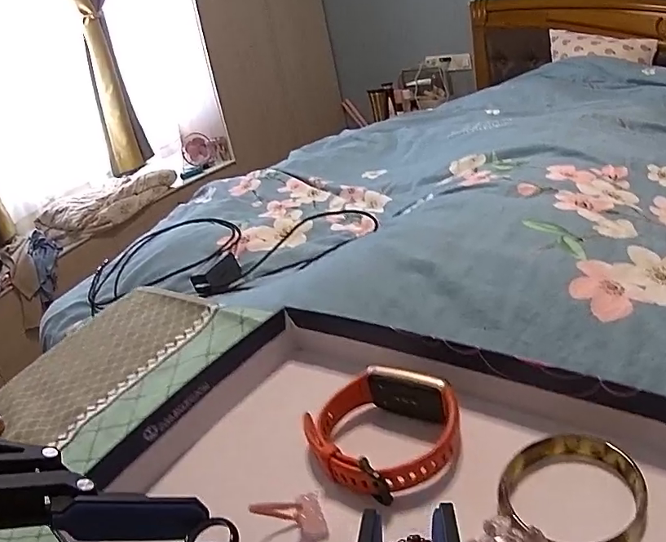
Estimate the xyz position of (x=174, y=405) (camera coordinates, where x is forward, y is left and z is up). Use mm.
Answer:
(250, 86, -67)

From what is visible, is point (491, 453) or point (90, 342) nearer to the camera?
point (491, 453)

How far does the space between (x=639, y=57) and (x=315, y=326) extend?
188.6 cm

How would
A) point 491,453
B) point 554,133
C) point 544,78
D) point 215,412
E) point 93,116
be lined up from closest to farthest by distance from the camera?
point 491,453
point 215,412
point 554,133
point 544,78
point 93,116

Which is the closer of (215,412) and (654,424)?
(654,424)

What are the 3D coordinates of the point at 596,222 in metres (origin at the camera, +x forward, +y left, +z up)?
(0.497, -0.282, 0.066)

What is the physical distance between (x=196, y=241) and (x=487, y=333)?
0.59 meters

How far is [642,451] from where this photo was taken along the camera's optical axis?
174 millimetres

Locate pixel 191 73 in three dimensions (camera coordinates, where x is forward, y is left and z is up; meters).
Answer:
(2.379, 0.736, 1.041)

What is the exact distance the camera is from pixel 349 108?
288.9 cm

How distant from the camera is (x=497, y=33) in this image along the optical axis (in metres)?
2.03

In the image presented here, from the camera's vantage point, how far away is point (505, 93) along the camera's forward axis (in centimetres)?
152.2

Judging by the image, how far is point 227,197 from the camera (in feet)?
3.47

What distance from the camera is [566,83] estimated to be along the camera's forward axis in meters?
1.55

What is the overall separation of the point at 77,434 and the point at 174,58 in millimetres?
2550

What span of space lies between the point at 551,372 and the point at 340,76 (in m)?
2.93

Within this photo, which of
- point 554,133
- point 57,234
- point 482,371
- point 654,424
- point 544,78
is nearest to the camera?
point 654,424

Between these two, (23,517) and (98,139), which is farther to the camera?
(98,139)

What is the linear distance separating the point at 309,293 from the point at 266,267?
0.23m

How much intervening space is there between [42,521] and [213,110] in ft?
8.17

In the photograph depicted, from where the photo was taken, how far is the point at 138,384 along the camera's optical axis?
331 millimetres

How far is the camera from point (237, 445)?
0.25m

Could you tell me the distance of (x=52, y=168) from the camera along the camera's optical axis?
2.19 metres
